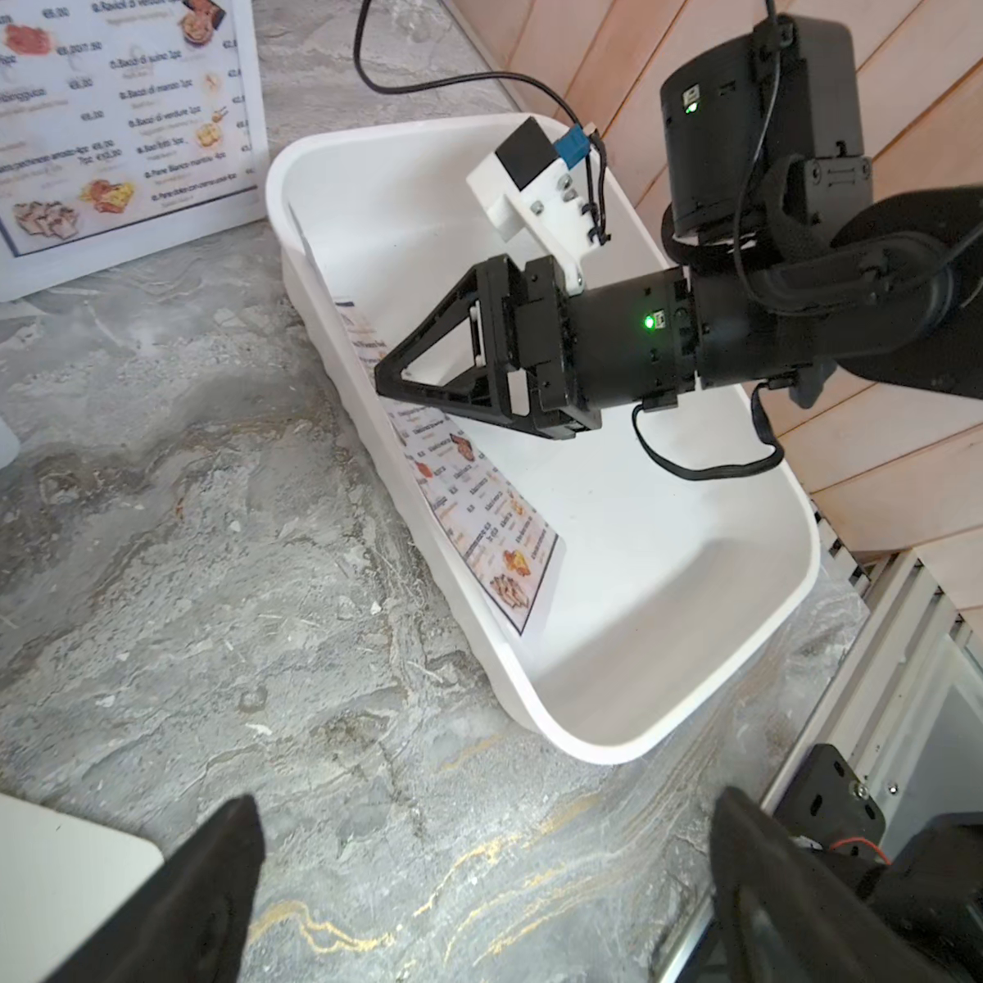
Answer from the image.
If the Dim Sum Inn menu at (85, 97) were moved to the opposite side of the gripper, would it then be to the left of the gripper from the camera's view?
no

Nudging the Dim Sum Inn menu sideways with fingers on its right side in the camera's view: toward the gripper or away from the gripper?
away from the gripper

